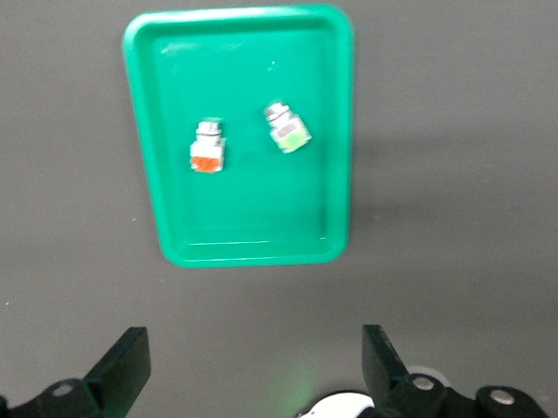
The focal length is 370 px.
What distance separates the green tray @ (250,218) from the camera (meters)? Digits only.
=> 0.532
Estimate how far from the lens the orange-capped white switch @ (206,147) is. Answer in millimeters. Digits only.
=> 466
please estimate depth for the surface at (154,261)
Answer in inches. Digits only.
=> 22.1
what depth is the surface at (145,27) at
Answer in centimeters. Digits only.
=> 41.6
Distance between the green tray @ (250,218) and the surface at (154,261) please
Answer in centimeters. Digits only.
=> 16.7
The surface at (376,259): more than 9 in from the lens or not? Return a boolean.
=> True
